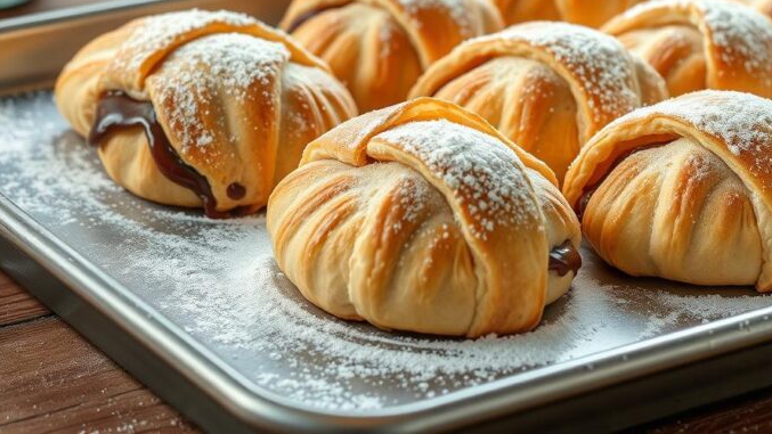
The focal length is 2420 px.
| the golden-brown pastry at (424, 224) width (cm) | 11.8 |
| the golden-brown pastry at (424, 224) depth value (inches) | 36.1 |
